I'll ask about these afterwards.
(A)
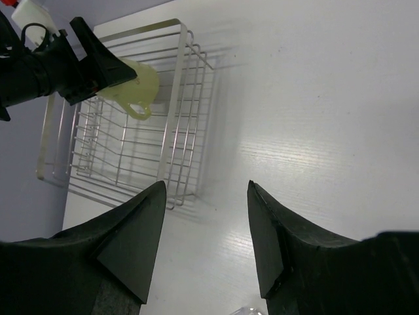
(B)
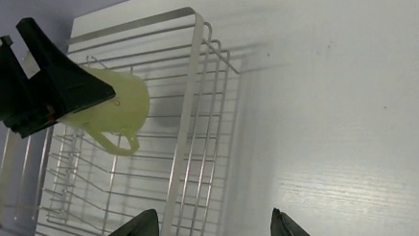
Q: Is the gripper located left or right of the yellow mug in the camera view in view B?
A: right
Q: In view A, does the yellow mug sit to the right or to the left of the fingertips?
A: left
